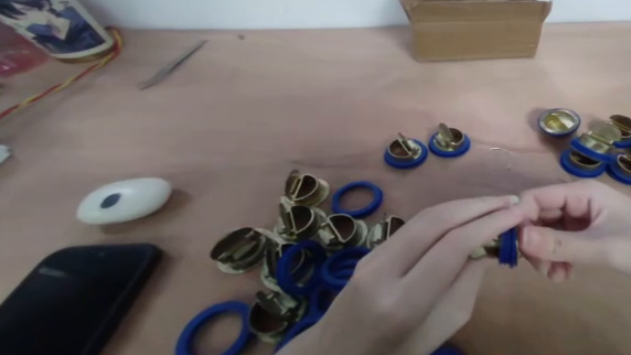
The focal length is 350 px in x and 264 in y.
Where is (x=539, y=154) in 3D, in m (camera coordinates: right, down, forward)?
(0.211, -0.015, 0.312)

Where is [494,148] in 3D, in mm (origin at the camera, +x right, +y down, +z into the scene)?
(171, -26, 333)

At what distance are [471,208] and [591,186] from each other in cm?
8.5

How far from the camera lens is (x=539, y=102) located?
347 mm

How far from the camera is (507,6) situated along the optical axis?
1.014 feet

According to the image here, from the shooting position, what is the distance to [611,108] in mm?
311

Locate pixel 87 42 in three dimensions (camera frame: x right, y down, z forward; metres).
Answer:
(-0.302, -0.252, 0.594)

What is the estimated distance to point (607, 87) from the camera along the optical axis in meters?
0.32

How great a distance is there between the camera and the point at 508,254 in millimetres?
188

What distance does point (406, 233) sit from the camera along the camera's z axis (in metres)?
0.20

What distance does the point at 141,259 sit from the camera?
0.38 metres

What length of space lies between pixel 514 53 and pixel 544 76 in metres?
0.07

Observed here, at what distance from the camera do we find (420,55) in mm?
428

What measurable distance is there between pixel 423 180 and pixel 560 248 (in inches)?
6.75

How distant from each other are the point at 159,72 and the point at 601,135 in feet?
1.88

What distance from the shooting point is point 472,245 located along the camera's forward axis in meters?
0.18
